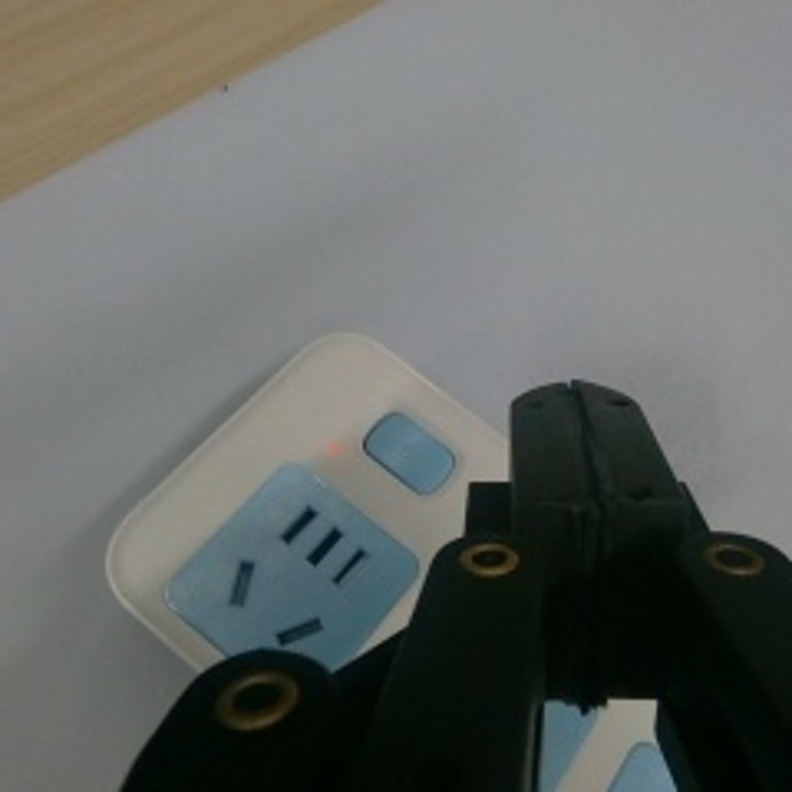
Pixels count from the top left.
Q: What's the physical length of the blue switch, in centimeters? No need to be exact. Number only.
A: 2
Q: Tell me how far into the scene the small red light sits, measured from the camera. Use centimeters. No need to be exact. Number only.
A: 14
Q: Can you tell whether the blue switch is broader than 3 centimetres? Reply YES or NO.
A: NO
